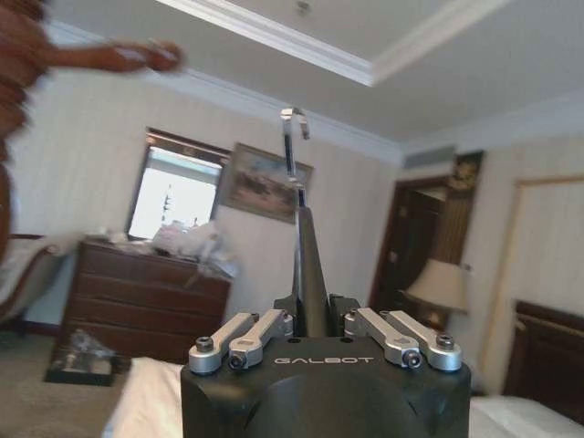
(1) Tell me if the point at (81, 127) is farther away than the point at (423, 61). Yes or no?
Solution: Yes
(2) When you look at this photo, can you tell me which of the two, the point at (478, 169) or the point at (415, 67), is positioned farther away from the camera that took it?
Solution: point at (478, 169)
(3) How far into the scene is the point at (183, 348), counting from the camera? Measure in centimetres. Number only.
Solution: 279
